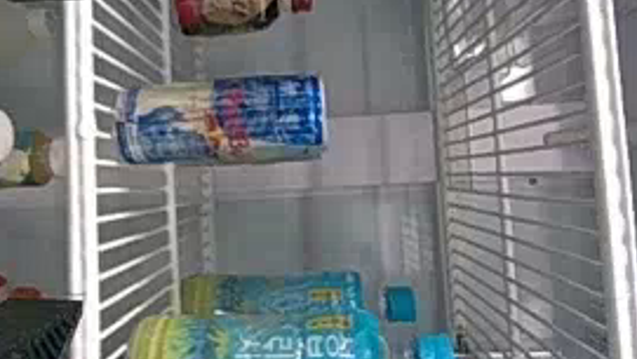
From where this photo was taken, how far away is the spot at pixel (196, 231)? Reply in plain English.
It's about 23.0 inches away.

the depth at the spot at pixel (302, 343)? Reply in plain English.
Close to 12.8 inches.

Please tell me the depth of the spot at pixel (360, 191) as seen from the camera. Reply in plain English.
It's roughly 24.5 inches from the lens.

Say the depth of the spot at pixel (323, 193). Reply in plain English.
Maybe 24.5 inches.

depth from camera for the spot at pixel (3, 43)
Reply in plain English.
Its depth is about 18.5 inches.

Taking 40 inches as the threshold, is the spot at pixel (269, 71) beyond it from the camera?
no

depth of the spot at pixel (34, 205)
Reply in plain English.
The camera is 23.8 inches from the spot at pixel (34, 205).

